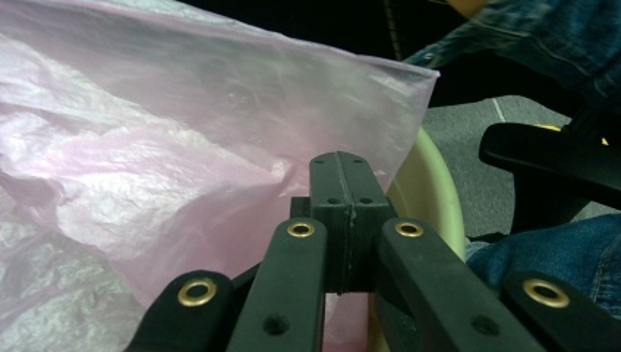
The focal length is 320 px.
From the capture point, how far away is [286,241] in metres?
0.072

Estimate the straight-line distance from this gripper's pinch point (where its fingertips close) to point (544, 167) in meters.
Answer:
0.387

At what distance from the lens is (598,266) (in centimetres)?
25.1

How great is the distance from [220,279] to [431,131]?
1381 mm

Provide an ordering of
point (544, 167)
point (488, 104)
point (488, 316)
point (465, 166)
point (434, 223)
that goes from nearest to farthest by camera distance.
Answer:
1. point (488, 316)
2. point (434, 223)
3. point (544, 167)
4. point (465, 166)
5. point (488, 104)

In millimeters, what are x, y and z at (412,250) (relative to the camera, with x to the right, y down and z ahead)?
(22, 16, 68)

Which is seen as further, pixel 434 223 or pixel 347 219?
pixel 434 223

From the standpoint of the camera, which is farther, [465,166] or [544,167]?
[465,166]

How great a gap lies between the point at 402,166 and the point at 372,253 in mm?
77

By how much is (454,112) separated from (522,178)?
107.5 centimetres

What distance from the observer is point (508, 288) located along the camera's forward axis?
59 mm

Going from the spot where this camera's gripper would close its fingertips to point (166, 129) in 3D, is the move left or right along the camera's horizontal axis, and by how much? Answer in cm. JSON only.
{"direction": "left", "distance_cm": 9.7}

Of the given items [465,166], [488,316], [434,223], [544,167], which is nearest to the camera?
[488,316]

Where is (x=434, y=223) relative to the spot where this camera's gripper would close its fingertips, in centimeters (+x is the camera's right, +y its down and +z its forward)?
(3.6, 1.0, 0.3)

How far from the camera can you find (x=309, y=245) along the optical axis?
70 mm

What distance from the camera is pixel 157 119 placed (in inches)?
7.59

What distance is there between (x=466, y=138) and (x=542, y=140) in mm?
954

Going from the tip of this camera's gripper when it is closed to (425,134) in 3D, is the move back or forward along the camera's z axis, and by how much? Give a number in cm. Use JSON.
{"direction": "forward", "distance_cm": 2.7}

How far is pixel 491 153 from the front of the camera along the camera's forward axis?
1.384 ft

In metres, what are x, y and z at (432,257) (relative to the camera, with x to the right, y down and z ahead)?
(0.025, 0.017, 0.065)

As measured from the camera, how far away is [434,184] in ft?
0.405

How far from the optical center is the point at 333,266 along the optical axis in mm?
88

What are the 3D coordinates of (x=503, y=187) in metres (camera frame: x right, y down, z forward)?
(0.685, 0.038, 1.125)

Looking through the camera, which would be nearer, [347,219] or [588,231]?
[347,219]

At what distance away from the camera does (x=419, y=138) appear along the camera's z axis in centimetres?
14.0

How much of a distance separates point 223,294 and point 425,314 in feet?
0.121

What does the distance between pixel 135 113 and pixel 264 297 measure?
0.176m
